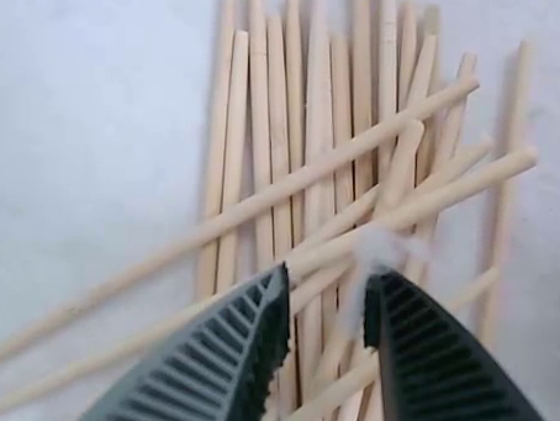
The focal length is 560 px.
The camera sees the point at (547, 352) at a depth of 166mm.
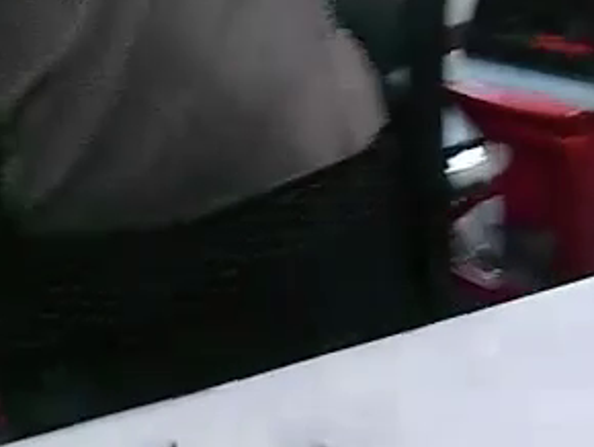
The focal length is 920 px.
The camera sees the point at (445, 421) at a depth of 427mm.
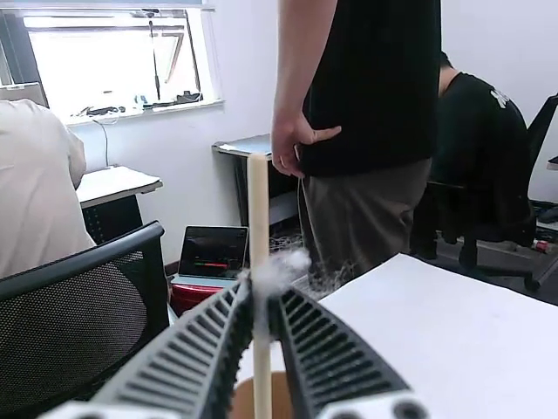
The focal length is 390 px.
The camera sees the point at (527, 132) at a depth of 1405mm.
